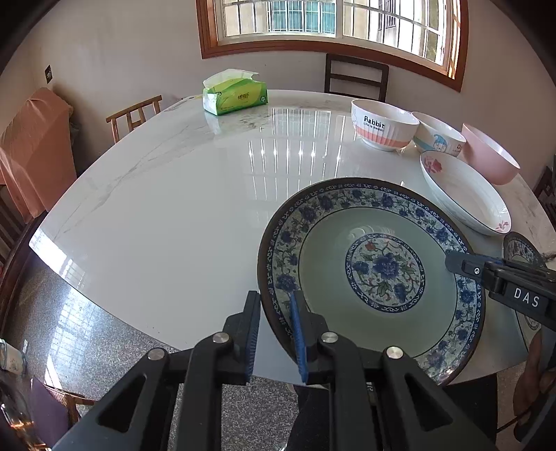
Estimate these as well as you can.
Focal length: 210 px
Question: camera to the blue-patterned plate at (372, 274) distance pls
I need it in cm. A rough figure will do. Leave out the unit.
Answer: 16

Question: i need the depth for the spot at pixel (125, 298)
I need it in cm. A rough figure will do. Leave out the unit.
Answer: 15

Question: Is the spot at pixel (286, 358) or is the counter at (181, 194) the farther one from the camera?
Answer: counter at (181, 194)

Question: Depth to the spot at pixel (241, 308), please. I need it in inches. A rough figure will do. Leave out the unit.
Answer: 6

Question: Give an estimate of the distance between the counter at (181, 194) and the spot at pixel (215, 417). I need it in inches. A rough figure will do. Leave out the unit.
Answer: 9

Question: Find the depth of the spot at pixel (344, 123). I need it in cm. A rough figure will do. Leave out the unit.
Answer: 36

